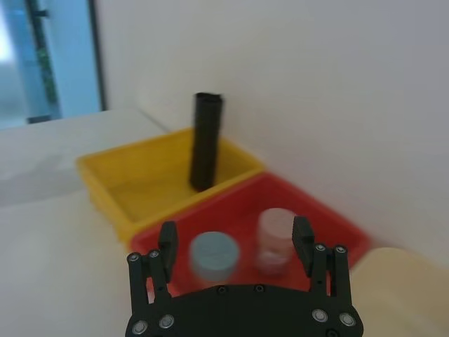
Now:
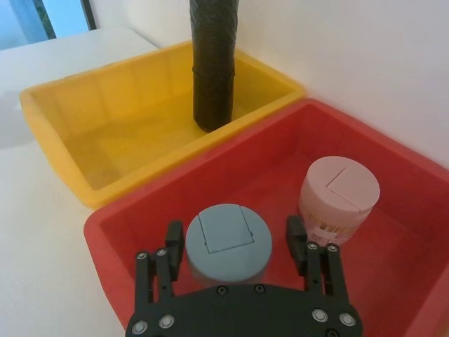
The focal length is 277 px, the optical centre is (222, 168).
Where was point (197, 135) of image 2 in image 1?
[192, 193]
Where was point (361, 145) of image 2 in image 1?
[297, 203]
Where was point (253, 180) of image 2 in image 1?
[229, 225]
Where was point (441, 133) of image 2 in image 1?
[339, 197]
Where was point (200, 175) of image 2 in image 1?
[197, 216]
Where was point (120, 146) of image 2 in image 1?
[136, 198]
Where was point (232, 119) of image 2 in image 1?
[216, 184]
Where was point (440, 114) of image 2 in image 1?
[336, 186]
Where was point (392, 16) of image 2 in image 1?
[307, 132]
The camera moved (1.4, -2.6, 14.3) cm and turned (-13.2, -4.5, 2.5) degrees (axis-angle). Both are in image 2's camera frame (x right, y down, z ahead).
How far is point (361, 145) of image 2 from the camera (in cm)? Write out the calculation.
Same point in image 1: (297, 203)
Lens distortion: small
With the camera's turn undone = (297, 203) rotated by (13.2, 4.5, -2.5) degrees = (321, 135)
Parallax in x = 321 - 361 = -40 px
Pixels from centre = 321 - 222 = 99 px
Depth = (focal length * move right - pixels from centre * move ahead) / parallax = (277 * 1.4 - 99 * 14.3) / (-40) = (387.8 - 1415.7) / (-40) = -1027.9 / (-40) = 25.7 cm
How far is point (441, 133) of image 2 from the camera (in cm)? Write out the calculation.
Same point in image 1: (339, 197)
Lens distortion: small
With the camera's turn undone = (339, 197) rotated by (13.2, 4.5, -2.5) degrees = (366, 127)
Parallax in x = 366 - 441 = -75 px
Pixels from centre = 366 - 222 = 144 px
Depth = (focal length * move right - pixels from centre * move ahead) / parallax = (277 * 1.4 - 144 * 14.3) / (-75) = (387.8 - 2059.2) / (-75) = -1671.4 / (-75) = 22.3 cm
